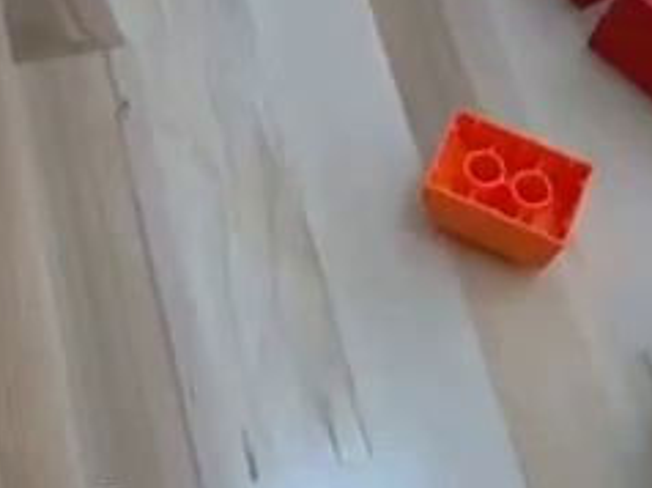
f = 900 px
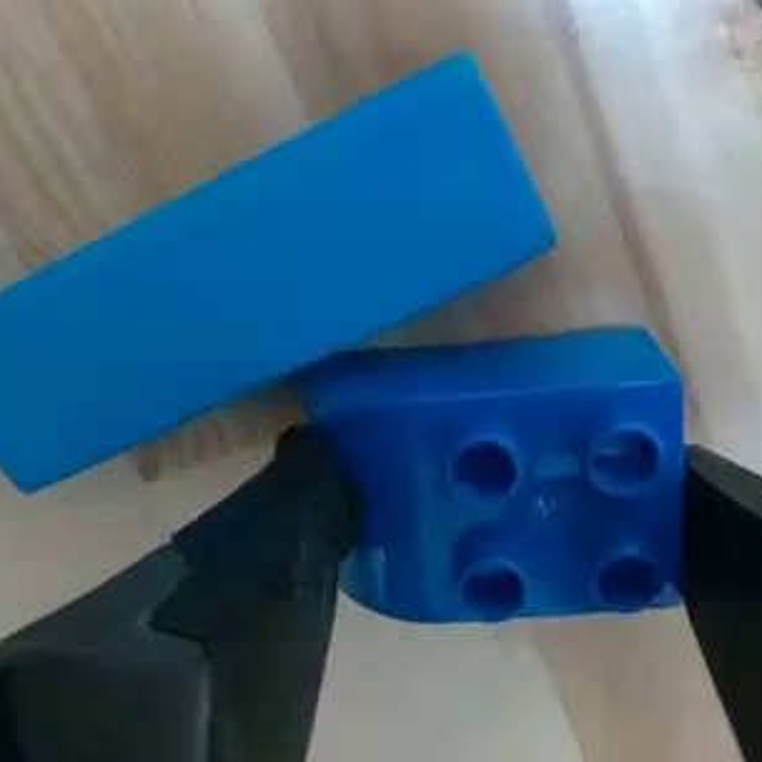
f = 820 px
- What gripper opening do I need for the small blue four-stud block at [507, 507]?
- roughly 3.7 centimetres
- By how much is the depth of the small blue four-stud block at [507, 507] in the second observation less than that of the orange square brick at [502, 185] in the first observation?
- 19.2 centimetres
